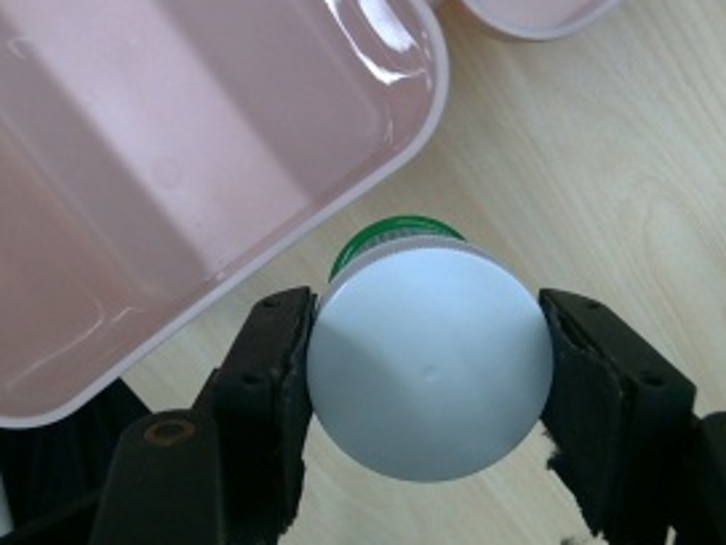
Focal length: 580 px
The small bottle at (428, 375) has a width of 3.8 centimeters.
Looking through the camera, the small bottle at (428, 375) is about 9.1 centimeters away.
